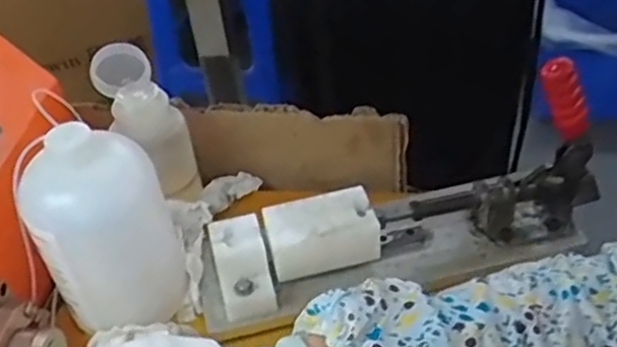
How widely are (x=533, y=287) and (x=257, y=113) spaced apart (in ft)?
0.856

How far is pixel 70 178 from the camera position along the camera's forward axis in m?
0.391

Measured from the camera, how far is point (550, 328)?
34.9 cm

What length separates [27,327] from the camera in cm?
42.5

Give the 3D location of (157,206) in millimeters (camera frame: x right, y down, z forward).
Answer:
(-93, 20, 433)

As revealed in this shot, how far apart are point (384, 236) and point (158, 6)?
125.1 cm

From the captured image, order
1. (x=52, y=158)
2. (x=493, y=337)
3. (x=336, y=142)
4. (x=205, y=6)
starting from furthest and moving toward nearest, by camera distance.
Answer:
(x=205, y=6), (x=336, y=142), (x=52, y=158), (x=493, y=337)

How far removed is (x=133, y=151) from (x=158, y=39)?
1339mm

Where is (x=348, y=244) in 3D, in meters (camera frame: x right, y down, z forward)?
(0.026, 0.046, 0.456)

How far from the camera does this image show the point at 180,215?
1.654 feet

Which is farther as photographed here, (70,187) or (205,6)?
(205,6)

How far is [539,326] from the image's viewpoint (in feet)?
1.146

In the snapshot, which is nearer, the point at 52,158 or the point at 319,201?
the point at 52,158

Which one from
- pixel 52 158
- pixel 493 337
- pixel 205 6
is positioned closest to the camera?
pixel 493 337

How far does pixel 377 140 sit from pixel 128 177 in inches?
7.96

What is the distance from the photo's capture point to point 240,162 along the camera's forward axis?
0.569 metres

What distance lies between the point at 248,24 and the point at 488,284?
133.1 cm

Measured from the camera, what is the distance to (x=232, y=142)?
562 mm

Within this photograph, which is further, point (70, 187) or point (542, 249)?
point (542, 249)

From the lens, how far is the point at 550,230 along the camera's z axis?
483 millimetres

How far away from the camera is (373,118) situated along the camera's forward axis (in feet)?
1.726

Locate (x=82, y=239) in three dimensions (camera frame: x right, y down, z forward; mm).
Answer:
(-130, 38, 404)

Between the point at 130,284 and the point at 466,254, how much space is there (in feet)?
0.725
